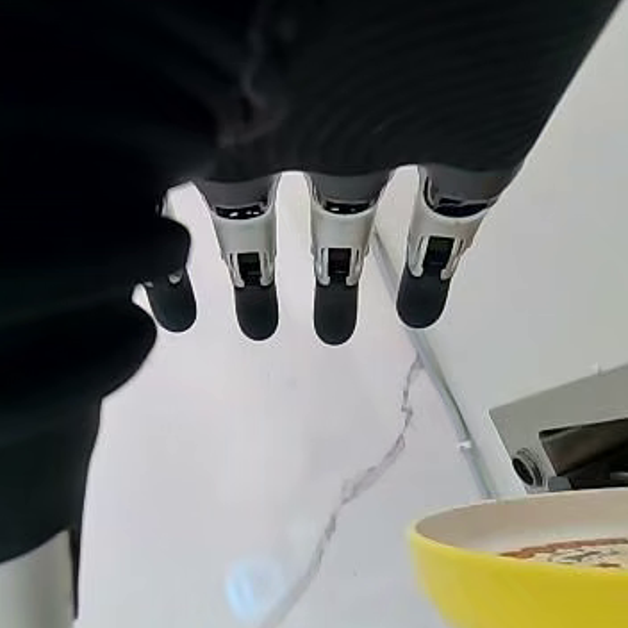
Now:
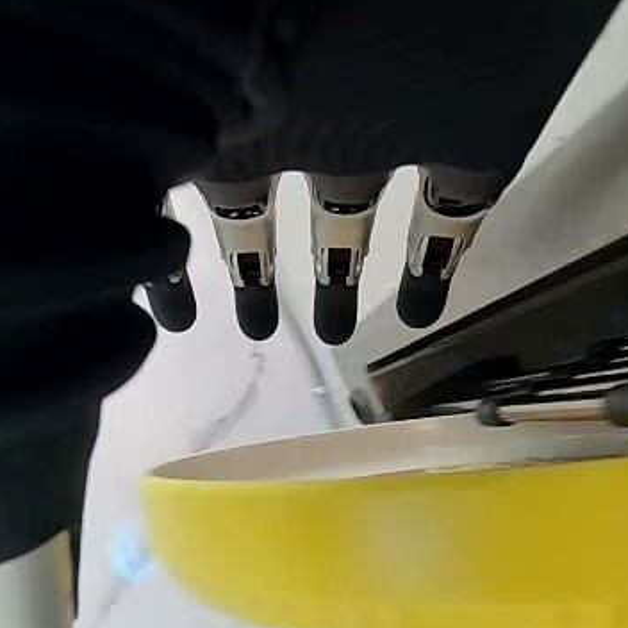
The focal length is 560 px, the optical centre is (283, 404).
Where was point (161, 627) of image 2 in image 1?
out of view
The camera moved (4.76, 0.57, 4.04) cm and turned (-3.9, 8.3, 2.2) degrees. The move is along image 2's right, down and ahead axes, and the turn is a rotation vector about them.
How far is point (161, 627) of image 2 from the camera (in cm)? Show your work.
In image 1: out of view, so can't triangulate
Estimated depth ≈ 49.6 cm
